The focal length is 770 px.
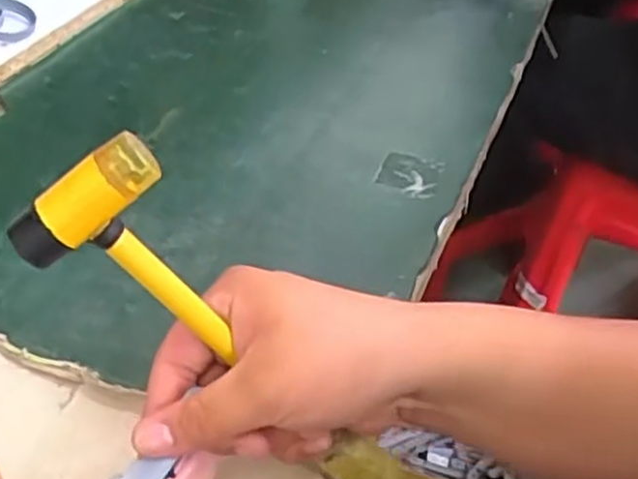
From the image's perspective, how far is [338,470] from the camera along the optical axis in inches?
15.12

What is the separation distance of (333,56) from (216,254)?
293 millimetres

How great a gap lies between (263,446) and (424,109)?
1.322 ft

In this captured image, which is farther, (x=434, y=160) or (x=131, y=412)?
(x=434, y=160)

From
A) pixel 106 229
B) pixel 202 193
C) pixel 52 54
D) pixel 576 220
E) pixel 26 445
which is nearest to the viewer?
pixel 106 229

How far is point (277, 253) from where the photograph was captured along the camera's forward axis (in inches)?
20.83

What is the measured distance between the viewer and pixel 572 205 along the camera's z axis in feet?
3.648

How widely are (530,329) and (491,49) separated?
0.442m

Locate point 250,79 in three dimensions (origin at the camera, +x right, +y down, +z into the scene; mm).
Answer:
(-62, -143, 691)

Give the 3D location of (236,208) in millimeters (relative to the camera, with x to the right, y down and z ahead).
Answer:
(-60, -22, 551)

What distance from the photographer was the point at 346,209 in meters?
0.571

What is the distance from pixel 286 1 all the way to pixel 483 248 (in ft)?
2.876

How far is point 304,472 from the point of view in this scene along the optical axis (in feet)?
1.276

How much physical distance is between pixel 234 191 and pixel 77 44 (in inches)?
10.58

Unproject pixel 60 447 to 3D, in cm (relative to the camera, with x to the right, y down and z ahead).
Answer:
(-13.7, 11.0, 40.2)

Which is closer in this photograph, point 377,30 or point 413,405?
point 413,405

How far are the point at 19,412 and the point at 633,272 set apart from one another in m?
1.422

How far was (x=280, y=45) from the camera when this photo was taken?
739 mm

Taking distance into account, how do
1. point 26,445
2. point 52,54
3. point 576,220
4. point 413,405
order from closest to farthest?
point 413,405
point 26,445
point 52,54
point 576,220

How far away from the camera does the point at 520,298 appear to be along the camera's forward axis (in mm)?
1254

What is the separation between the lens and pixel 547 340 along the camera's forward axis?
1.191ft

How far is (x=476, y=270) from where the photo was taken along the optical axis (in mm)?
1598

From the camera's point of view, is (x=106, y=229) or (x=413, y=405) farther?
(x=413, y=405)
